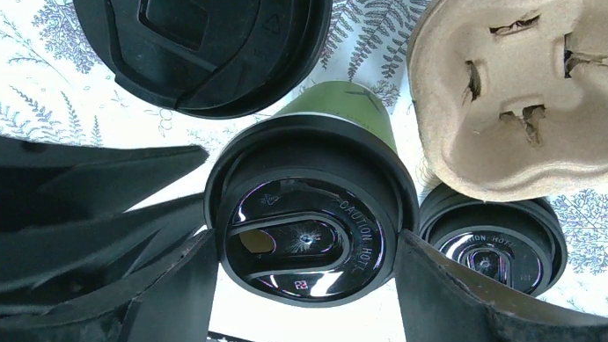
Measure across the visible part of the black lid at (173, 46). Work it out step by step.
Physical span ~ 7.4 cm
Endpoints: (92, 46), (321, 46)
Span in the image = 321 - 92 = 229 px
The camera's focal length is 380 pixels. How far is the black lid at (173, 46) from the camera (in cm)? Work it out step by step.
Depth = focal length * physical span / span in the image = 380 * 7.4 / 229 = 12.3 cm
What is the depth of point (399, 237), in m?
0.134
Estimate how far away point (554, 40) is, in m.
0.185
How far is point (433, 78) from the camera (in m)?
0.166
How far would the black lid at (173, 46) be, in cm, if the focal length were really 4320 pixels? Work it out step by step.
Depth = focal length * physical span / span in the image = 4320 * 7.4 / 229 = 139.6 cm
